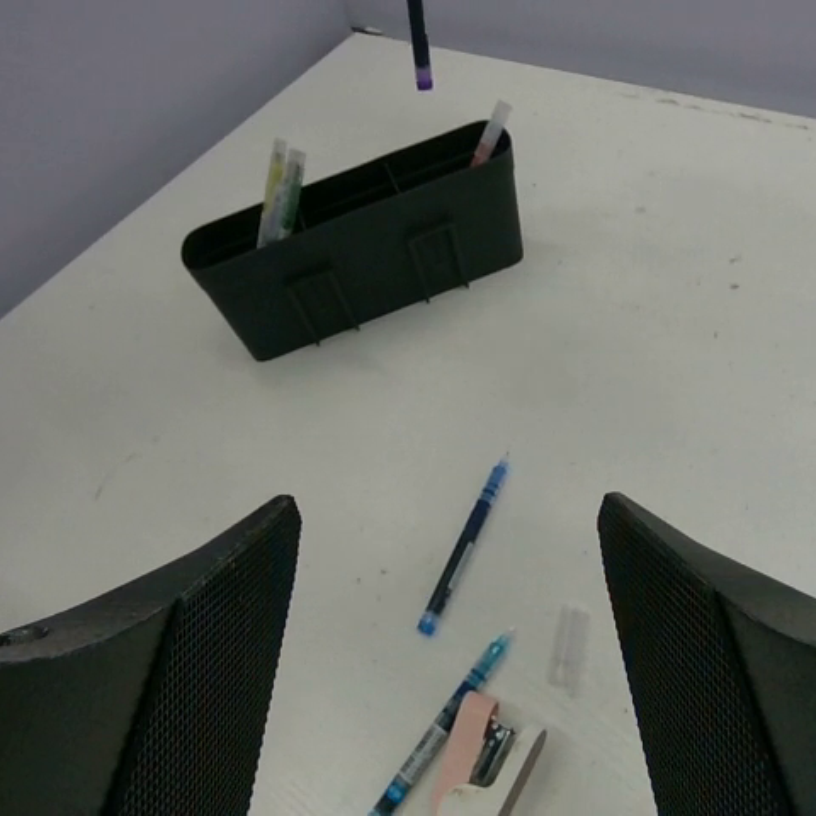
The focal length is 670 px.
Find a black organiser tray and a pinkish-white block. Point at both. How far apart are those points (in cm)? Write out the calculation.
Black organiser tray: pixel (391, 254), depth ≈ 48.1 cm
Pinkish-white block: pixel (495, 770), depth ≈ 30.8 cm
Difference across the image ≈ 28.9 cm
Depth difference = 48.1 - 30.8 = 17.3 cm
Straight-line distance = √(difference across the image² + depth difference²) = √(28.9² + 17.3²) = 33.7 cm
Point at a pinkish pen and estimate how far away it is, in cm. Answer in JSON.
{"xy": [488, 131], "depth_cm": 46.2}
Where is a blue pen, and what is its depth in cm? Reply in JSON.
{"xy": [463, 543], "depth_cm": 39.7}
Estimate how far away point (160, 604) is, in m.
0.088
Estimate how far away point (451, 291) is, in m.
0.527
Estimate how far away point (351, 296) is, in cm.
49.9
